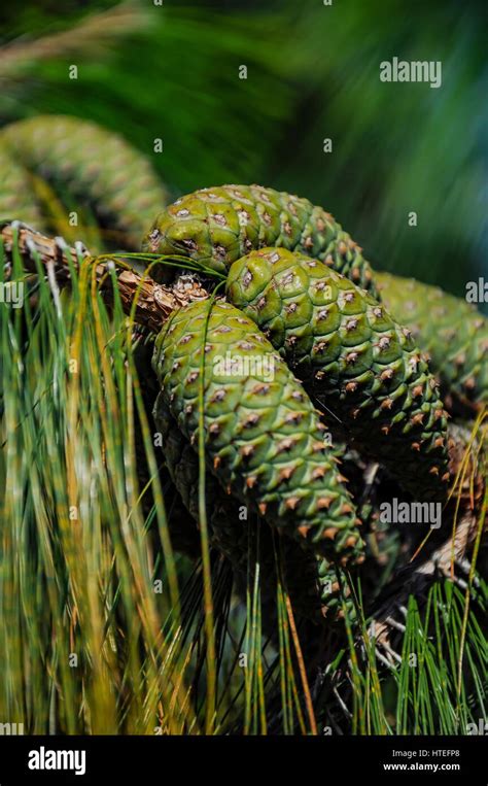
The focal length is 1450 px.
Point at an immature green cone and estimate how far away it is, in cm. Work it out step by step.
Pixel: (254, 426)
Opposite edges: (176, 311), (349, 558)
Span in the image = √((349 − 176)² + (558 − 311)²) = 302 px
Real span ≈ 11.0 cm
Depth = focal length × real span ÷ span in the image = 1450 × 11.0 ÷ 302 = 52.8 cm
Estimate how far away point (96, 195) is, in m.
0.744
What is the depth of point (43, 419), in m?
0.544
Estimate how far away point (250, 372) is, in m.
0.531
